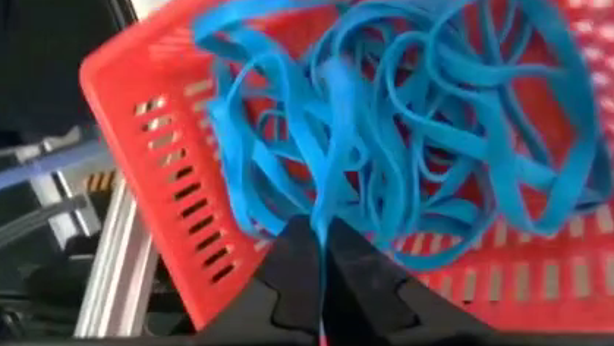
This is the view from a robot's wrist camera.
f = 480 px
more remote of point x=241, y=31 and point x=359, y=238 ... point x=241, y=31
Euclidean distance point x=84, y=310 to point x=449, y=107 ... 160 mm
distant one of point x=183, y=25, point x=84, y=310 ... point x=84, y=310
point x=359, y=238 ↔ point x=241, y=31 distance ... 82 mm
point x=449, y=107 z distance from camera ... 146 mm
